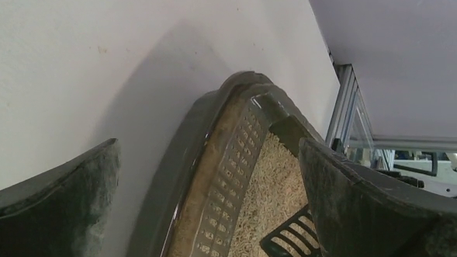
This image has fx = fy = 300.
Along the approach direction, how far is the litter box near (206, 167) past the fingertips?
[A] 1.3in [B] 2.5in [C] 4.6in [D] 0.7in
A
